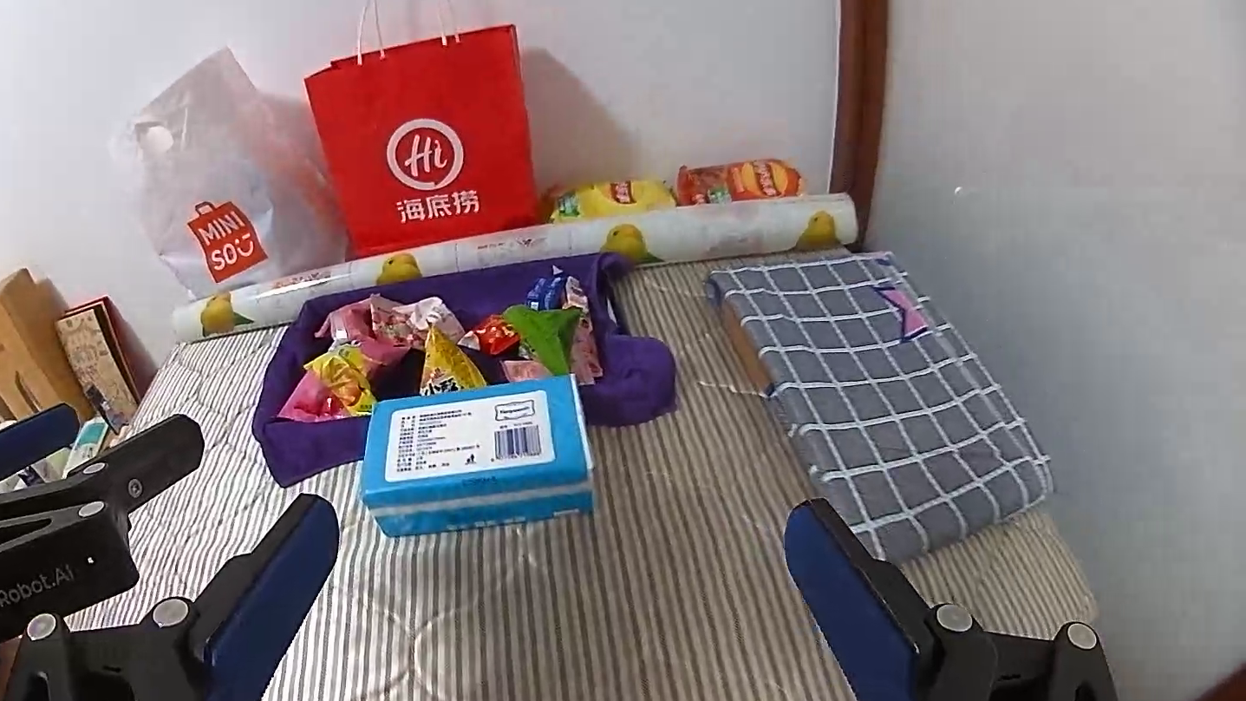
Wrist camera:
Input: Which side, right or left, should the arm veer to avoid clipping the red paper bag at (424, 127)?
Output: right
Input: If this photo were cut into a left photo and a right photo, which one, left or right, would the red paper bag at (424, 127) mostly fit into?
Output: left
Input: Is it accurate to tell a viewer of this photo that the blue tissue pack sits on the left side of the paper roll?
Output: yes
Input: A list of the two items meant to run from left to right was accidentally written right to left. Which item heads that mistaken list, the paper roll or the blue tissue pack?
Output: the paper roll
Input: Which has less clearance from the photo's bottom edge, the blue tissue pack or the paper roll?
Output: the blue tissue pack
